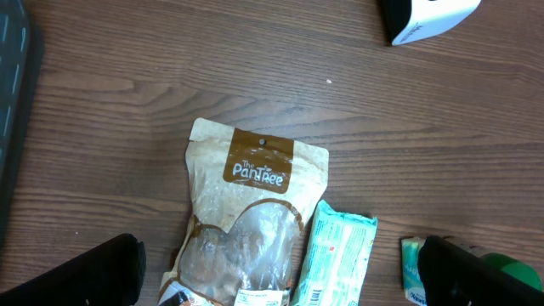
wrist view, fingers at the green packet located at (335, 264), up or down? Answer in JSON.
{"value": "down"}

Relative to the hand, does the green packet located at (335, 264) fall on the left or right? Answer in JSON.
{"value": "right"}

Please estimate how far the green packet located at (335, 264) lies ahead of the gripper tips along its pointing axis. (in inches) Round it. Answer in JSON.
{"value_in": 6}

